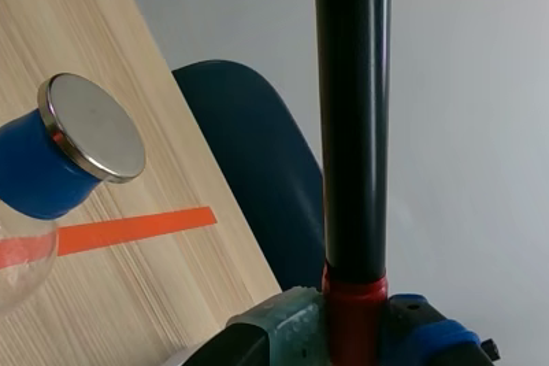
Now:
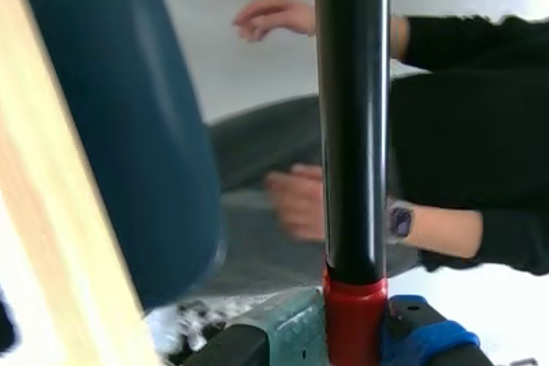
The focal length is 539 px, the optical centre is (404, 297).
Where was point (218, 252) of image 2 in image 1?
hidden
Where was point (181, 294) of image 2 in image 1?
out of view
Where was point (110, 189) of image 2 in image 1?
hidden
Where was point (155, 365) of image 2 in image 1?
out of view
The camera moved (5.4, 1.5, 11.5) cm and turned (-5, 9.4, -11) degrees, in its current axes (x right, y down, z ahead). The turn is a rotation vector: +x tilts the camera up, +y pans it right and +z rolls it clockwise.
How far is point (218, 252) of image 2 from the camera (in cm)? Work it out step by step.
Same point in image 1: hidden, so can't triangulate
Estimated depth ≈ 58.8 cm
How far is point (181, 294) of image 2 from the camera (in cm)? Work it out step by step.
Same point in image 1: out of view, so can't triangulate
Estimated depth ≈ 57.0 cm
